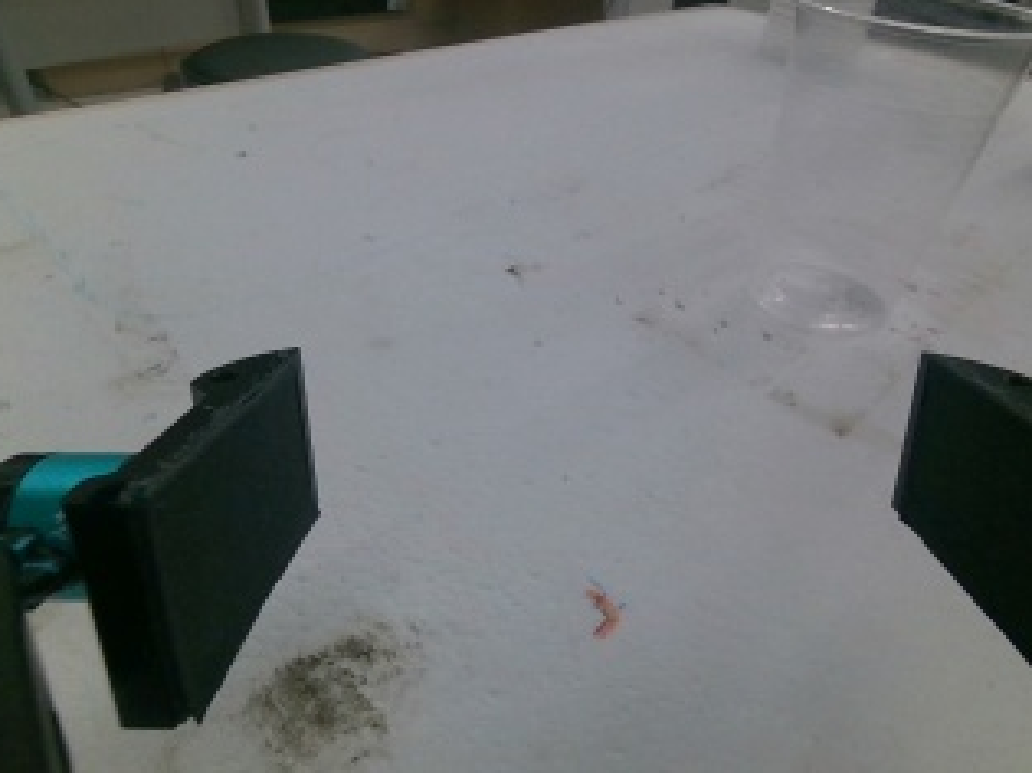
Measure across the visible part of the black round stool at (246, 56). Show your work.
Real size ≈ 28.0 cm
Opposite edges: (180, 68), (341, 40)
Size in pixels = √((341 − 180)² + (68 − 40)²) = 163 px
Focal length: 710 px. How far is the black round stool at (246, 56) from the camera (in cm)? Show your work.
Depth = focal length × real size / size in pixels = 710 × 28.0 / 163 = 122.0 cm
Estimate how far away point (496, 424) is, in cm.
19.0
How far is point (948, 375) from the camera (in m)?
0.092
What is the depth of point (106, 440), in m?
0.176
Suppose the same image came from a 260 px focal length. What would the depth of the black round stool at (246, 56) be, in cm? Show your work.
Depth = focal length × real size / size in pixels = 260 × 28.0 / 163 = 44.7 cm
